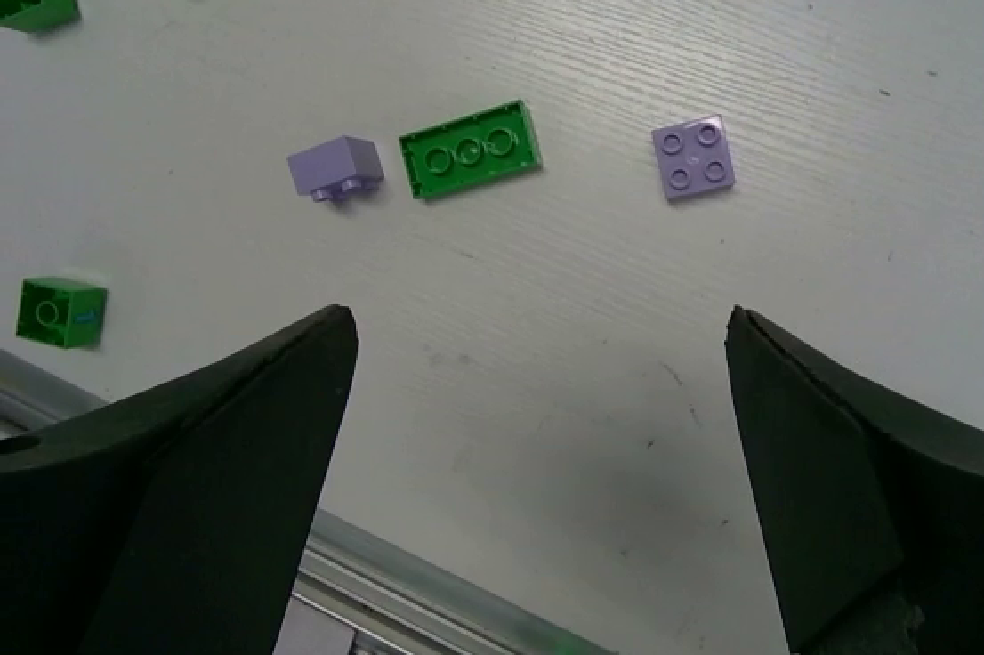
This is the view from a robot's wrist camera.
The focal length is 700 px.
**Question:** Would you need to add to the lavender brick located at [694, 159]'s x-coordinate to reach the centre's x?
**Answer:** No.

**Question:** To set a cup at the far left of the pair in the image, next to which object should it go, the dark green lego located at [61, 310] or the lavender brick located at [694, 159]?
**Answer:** The dark green lego.

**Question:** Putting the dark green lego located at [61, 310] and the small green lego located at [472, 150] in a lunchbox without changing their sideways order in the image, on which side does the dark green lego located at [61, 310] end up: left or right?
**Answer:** Left.

